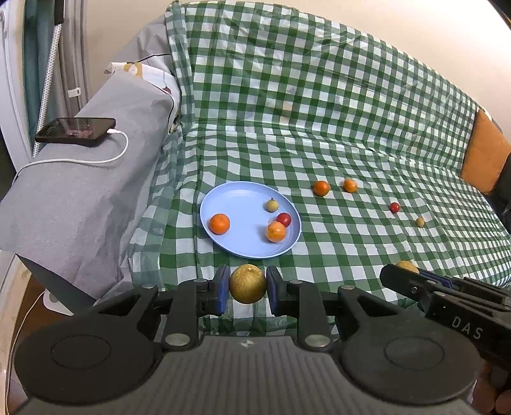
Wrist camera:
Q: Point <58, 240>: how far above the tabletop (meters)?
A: 0.141 meters
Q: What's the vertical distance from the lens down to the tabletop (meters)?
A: 0.351 meters
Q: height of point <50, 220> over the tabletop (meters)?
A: 0.151 meters
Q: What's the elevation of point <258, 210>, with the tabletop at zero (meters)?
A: 0.000 meters
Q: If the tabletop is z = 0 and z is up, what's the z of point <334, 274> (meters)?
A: 0.000 meters
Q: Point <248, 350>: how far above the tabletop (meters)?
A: 0.285 meters
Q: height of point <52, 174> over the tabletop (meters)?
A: 0.163 meters
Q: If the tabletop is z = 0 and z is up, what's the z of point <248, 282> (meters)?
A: 0.234 meters
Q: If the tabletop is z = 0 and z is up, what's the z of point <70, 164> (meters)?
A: 0.160 meters
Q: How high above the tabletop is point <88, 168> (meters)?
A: 0.150 meters
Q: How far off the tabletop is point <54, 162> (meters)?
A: 0.166 meters
